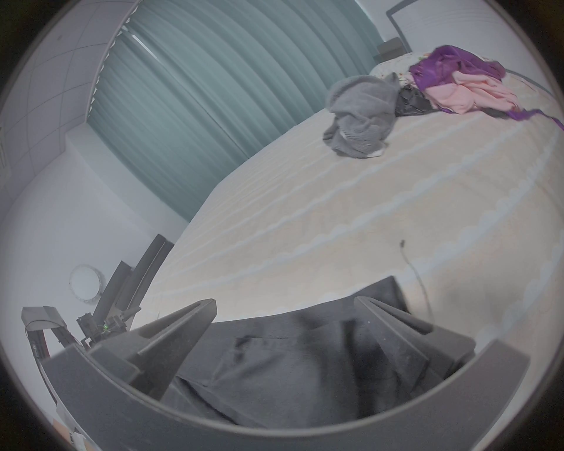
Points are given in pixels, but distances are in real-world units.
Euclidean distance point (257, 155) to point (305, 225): 987 mm
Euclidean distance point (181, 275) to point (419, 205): 576 mm
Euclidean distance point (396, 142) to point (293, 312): 302 mm
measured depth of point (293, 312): 135 mm
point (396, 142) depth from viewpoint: 204 mm
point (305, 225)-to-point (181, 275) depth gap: 199 mm
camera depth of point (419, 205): 124 mm
